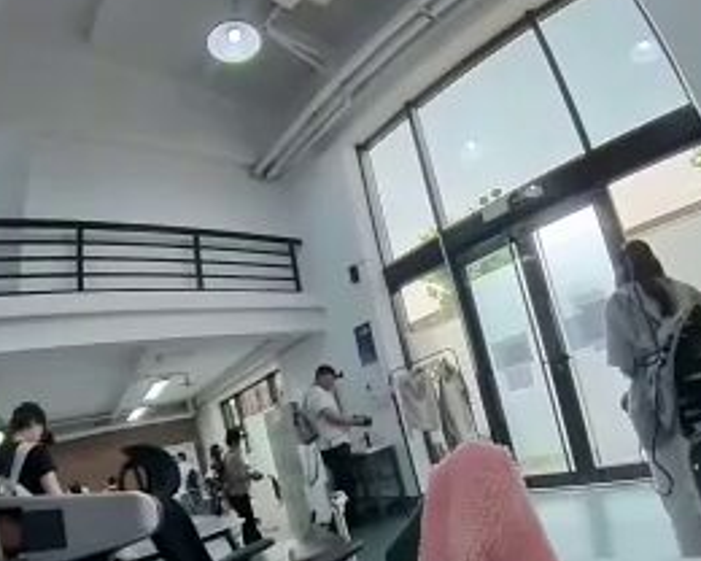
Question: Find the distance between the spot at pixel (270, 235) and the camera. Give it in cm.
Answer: 530 centimeters

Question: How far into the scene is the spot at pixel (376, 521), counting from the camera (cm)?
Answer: 344 centimeters

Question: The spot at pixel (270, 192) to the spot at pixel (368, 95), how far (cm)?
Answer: 181 centimeters

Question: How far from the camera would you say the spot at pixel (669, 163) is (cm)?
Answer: 238 centimeters

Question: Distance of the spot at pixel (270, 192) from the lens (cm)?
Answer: 564 centimeters

